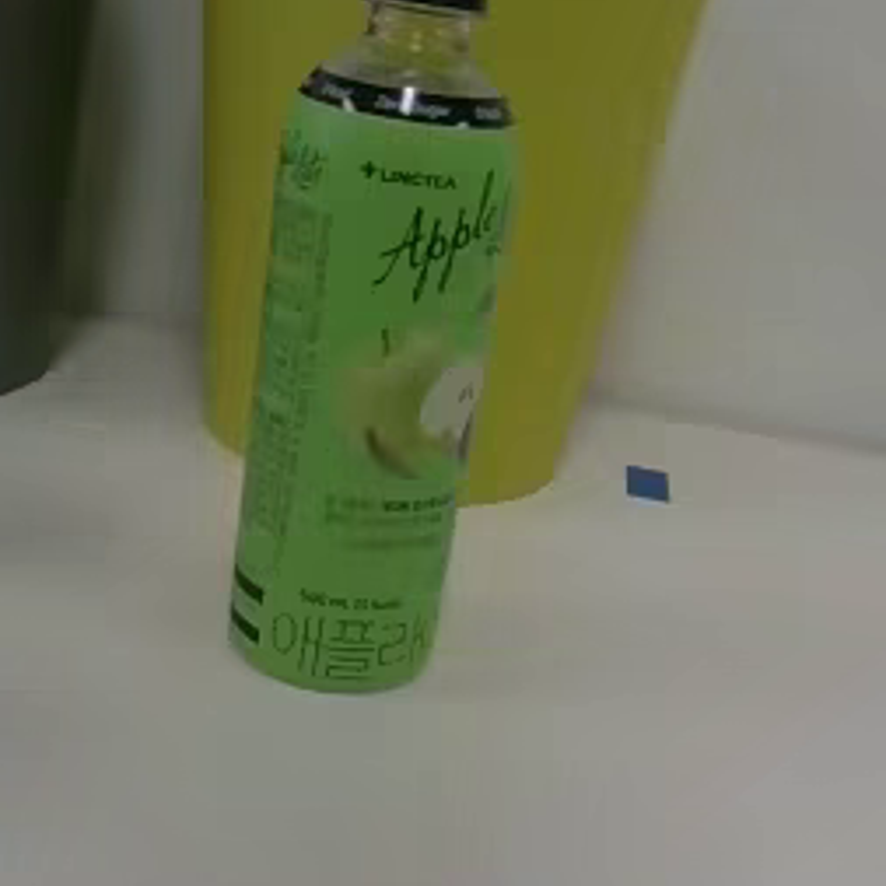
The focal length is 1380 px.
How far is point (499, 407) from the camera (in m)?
0.536
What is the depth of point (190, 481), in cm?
53.5
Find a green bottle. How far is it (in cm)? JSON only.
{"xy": [393, 183], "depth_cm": 33.5}
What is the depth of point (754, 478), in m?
0.637
